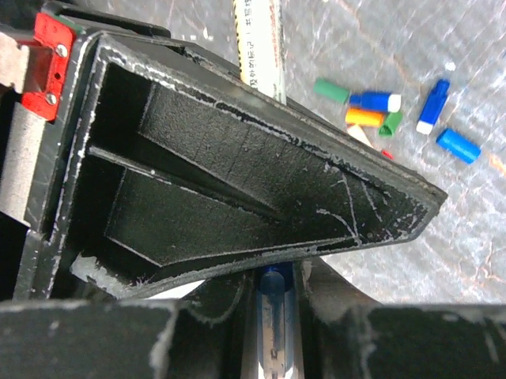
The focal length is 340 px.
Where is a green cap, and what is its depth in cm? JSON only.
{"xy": [325, 87], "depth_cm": 29.6}
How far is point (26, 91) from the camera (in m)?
0.066
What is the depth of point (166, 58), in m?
0.076
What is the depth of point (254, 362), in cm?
9.0
